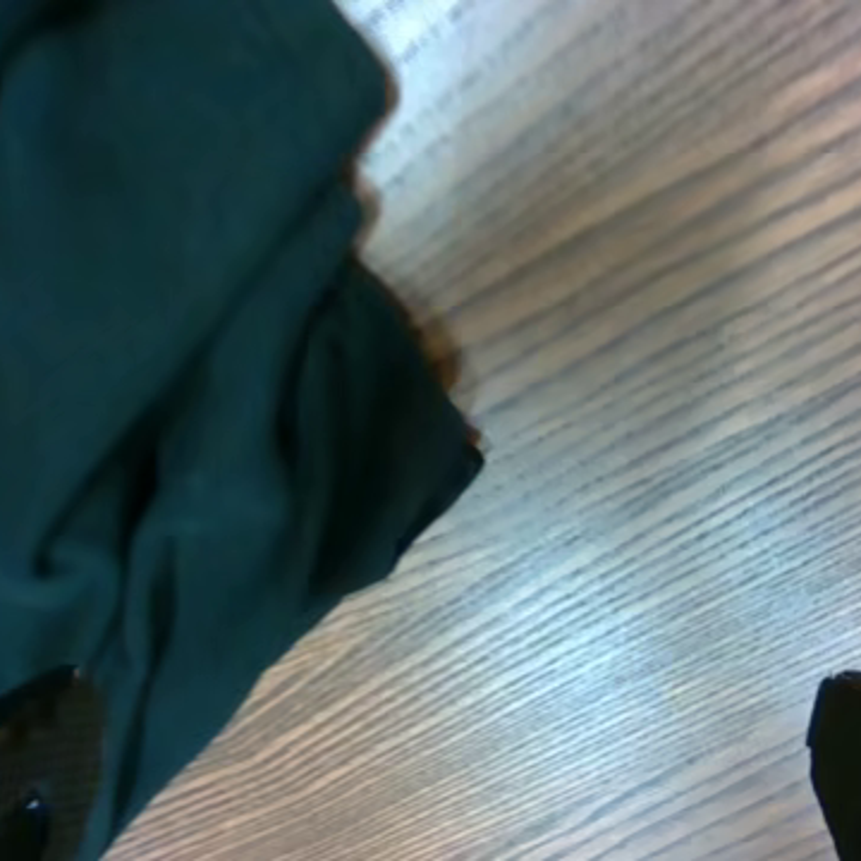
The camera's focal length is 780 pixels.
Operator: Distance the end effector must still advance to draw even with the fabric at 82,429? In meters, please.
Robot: 0.093 m
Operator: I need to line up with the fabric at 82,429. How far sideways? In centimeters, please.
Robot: left 8.8 cm
